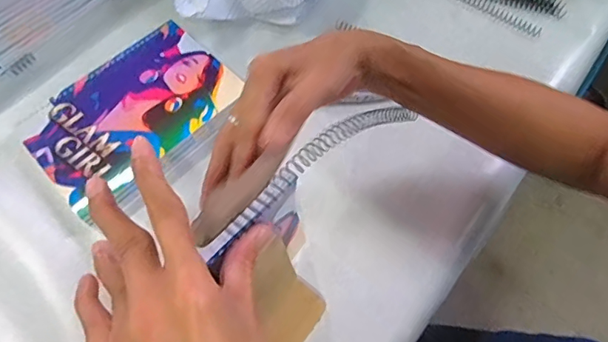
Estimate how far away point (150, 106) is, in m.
0.486
